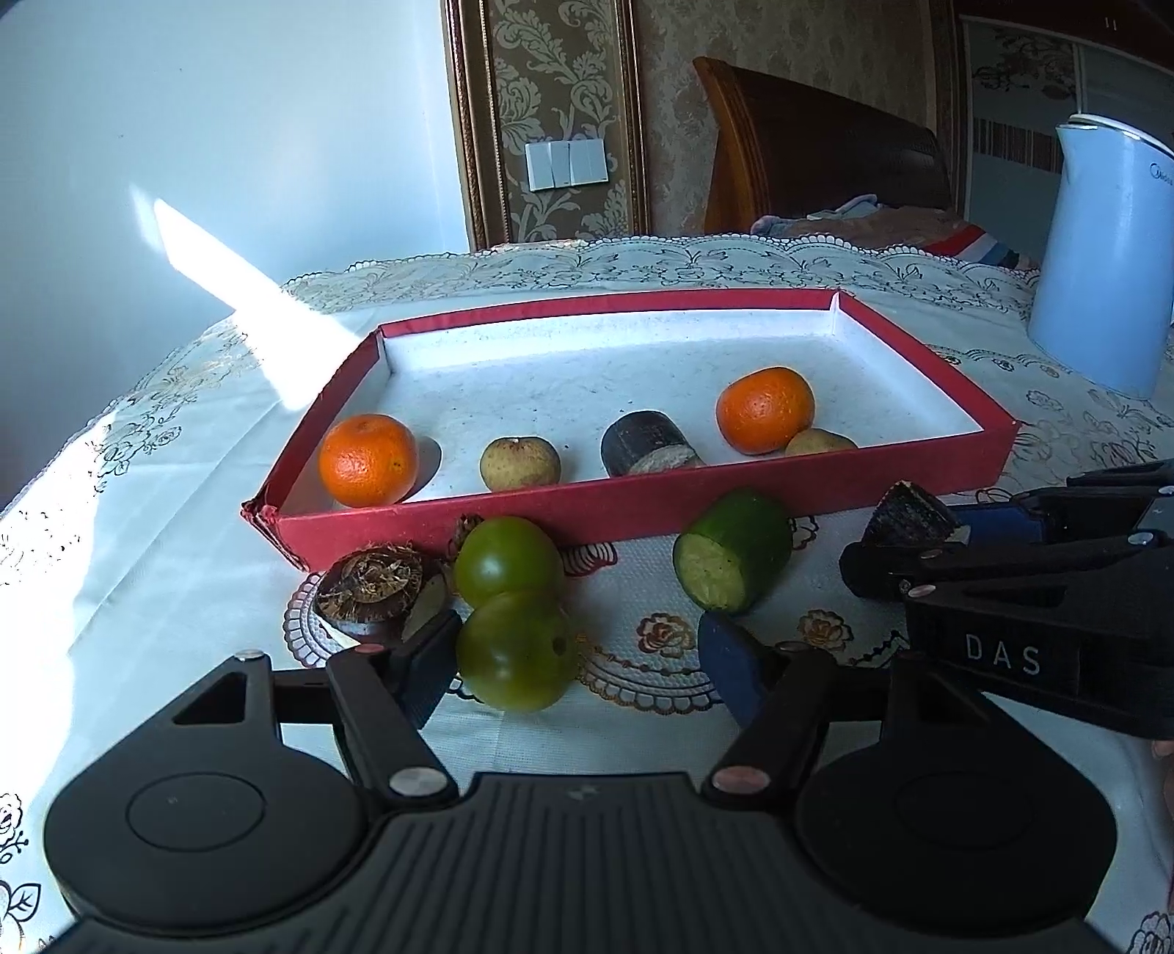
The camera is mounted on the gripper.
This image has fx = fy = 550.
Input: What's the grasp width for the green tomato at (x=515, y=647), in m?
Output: 0.032
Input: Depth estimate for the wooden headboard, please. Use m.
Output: 1.146
